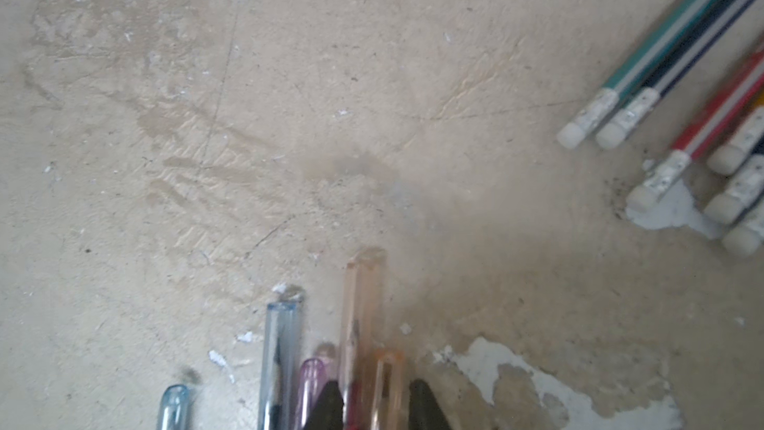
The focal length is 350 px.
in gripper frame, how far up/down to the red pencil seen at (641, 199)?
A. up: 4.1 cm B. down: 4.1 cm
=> A
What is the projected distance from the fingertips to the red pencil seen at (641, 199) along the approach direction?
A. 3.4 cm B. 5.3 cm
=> A
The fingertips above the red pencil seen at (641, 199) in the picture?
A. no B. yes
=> A
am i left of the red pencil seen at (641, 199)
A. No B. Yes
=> B
